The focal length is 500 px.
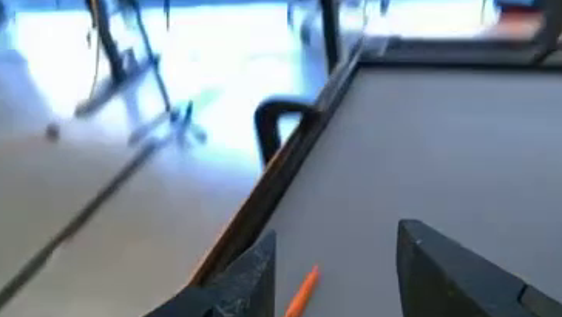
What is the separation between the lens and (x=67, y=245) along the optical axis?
180.7 centimetres

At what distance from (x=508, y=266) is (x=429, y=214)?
0.077 meters

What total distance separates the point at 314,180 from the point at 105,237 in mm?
1512

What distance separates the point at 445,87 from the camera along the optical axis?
1.916 ft

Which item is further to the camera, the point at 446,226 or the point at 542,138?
the point at 542,138

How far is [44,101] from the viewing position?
2.923 metres

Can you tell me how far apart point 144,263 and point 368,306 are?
1.441 m

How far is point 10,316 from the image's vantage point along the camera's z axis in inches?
61.25

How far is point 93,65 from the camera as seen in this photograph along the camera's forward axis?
3251mm

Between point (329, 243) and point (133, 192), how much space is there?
1.735 metres

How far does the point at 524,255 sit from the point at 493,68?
0.990 ft

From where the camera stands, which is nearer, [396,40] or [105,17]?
[396,40]

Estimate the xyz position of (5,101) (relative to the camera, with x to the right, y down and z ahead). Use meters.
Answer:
(-1.678, -0.348, 3.018)

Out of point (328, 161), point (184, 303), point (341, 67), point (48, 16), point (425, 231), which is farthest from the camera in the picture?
point (48, 16)

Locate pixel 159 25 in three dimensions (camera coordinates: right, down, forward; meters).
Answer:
(-0.893, -0.977, 3.671)

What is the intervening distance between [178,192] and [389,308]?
1.702 metres

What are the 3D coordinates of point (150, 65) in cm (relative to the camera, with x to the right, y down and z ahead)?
(-76.1, -54.0, 290.9)

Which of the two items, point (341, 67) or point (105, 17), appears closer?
point (341, 67)

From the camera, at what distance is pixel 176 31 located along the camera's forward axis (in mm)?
3592

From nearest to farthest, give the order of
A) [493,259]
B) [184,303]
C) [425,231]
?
[184,303]
[425,231]
[493,259]

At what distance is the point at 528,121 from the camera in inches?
19.73

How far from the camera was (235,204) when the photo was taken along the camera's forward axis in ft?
6.110

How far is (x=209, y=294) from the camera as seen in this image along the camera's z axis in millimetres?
71
